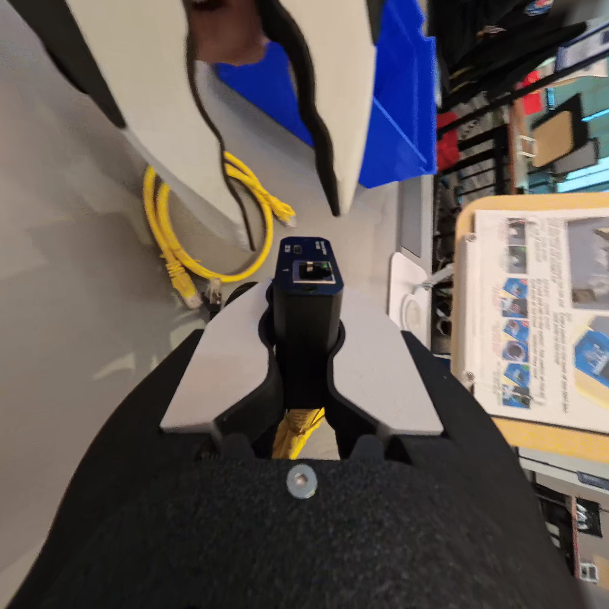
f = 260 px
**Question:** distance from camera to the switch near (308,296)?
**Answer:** ~7.1 cm

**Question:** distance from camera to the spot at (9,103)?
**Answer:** ~15.0 cm

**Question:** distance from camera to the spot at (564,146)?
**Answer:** ~191.0 cm

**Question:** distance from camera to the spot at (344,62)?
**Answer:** ~8.2 cm

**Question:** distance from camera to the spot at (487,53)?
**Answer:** ~103.6 cm

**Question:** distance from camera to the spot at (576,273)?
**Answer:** ~33.4 cm

